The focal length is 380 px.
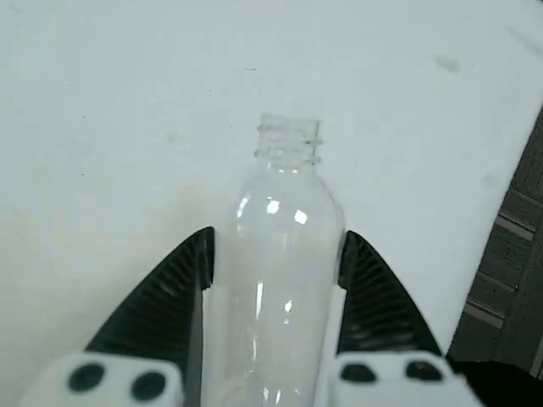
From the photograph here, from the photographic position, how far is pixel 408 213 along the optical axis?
7.49 inches

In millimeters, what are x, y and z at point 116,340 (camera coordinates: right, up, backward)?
(-33, -27, -77)

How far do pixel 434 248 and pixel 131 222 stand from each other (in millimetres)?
146

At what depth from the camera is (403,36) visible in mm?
205

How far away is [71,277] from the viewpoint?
0.568ft

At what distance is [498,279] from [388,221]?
93.3 cm

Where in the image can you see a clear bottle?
[284, 288]

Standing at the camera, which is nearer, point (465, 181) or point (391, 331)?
point (391, 331)

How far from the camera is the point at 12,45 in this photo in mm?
186

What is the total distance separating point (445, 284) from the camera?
186 millimetres

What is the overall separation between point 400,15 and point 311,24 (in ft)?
0.160

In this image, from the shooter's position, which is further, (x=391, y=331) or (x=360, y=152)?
(x=360, y=152)

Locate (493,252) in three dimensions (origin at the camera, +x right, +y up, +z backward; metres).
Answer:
(0.538, -0.122, -0.968)

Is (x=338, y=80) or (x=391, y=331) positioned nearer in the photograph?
(x=391, y=331)

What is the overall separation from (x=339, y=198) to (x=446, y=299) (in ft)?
0.230

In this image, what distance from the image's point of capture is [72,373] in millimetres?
68

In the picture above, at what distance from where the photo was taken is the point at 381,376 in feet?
0.232

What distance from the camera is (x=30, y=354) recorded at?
0.548 feet
